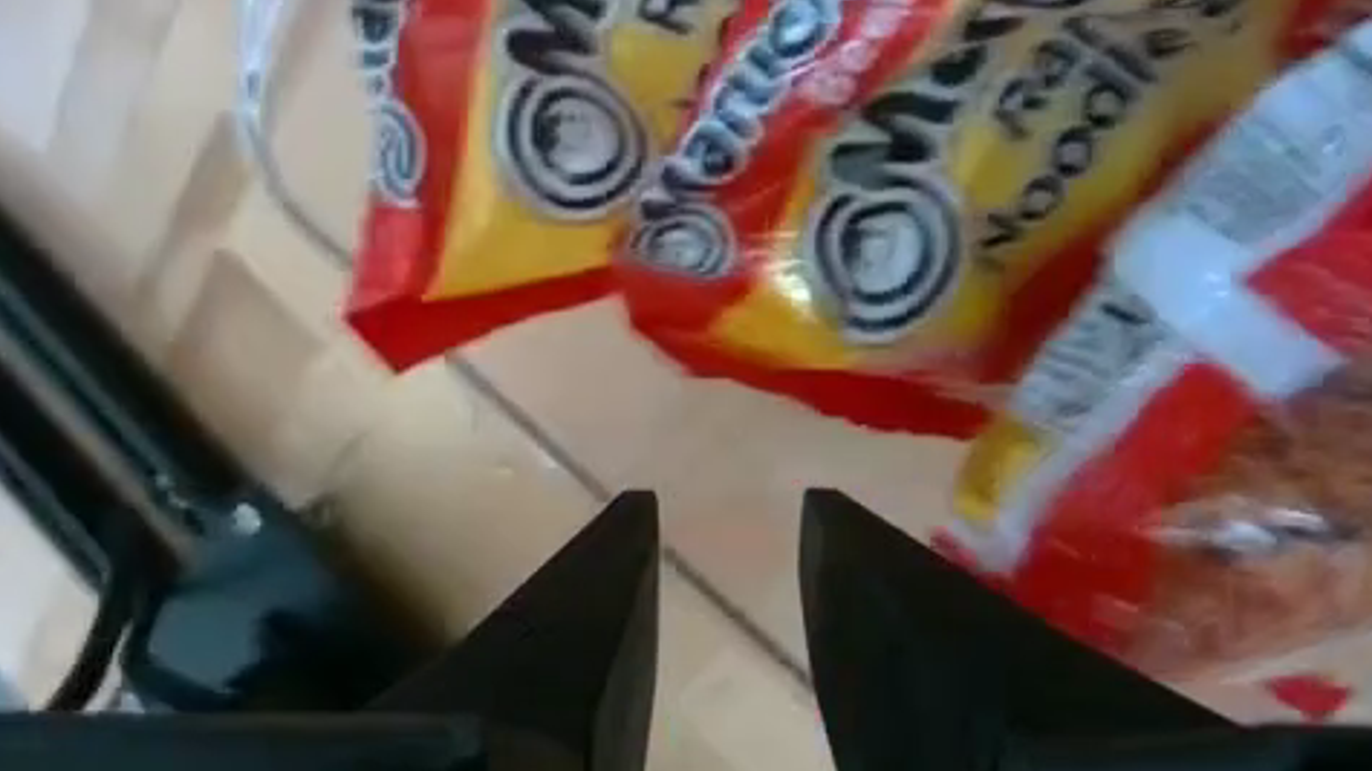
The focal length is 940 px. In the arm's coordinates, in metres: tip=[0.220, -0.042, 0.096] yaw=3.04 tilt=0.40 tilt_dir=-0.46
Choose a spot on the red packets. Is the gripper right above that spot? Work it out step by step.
Red packets: at (865, 177)
Going straight down, the gripper lands at: (866, 351)
Error right in the image ≈ 0.011 m
Error up in the image ≈ 0.039 m
Image right, in the arm's axes = (cos(yaw), sin(yaw)) = (cos(3.04), sin(3.04)) = (-0.995, 0.101)
Image up, in the arm's axes = (-sin(yaw), cos(yaw)) = (-0.101, -0.995)
Move = error right * image right + error up * image up = 0.011 * (-0.995, 0.101) + 0.039 * (-0.101, -0.995) = (-0.015, -0.038) m
Goal = tip + move = (0.220, -0.042) + (-0.015, -0.038) = (0.205, -0.080) m
Distance to move = sqrt((-0.015)^2 + (-0.038)^2) = 0.041 m
Lined up (within 0.02 m)? 0.041 >= 0.02, so no
